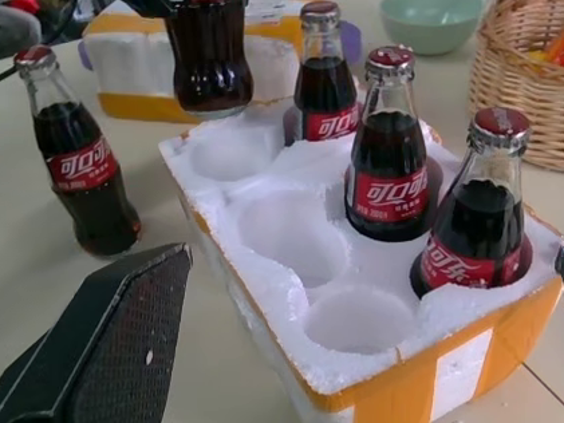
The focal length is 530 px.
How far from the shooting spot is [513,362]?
1.018 ft

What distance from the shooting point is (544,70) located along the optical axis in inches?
17.73

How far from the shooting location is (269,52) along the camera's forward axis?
21.05 inches

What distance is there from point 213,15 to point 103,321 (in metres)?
0.29

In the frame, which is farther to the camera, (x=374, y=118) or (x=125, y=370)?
(x=374, y=118)

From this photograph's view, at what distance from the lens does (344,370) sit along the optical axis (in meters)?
0.24

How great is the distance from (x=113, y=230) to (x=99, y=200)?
0.03 meters

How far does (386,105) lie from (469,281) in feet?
0.36

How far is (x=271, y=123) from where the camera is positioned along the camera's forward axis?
419 mm

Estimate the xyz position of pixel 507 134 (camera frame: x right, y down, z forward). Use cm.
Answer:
(10.0, -3.4, 23.4)

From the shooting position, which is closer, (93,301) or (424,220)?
(93,301)

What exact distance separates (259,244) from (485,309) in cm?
14.4

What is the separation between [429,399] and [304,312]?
0.08 metres

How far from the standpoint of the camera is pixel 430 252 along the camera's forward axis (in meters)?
0.29

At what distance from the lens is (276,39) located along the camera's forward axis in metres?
0.54

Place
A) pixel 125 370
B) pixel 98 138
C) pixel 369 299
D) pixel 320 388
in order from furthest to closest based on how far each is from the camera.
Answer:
pixel 98 138 > pixel 369 299 > pixel 320 388 > pixel 125 370

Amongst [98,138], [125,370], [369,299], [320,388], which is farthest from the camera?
[98,138]

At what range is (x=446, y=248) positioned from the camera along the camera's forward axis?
277mm

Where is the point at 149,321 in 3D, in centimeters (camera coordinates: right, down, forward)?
(-2.0, 1.7, 8.0)

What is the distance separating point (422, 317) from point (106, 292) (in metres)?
0.21

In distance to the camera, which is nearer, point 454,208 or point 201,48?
point 454,208

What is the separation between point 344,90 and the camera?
1.264ft

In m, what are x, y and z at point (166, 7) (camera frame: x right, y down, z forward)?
(-0.068, -0.122, 0.324)
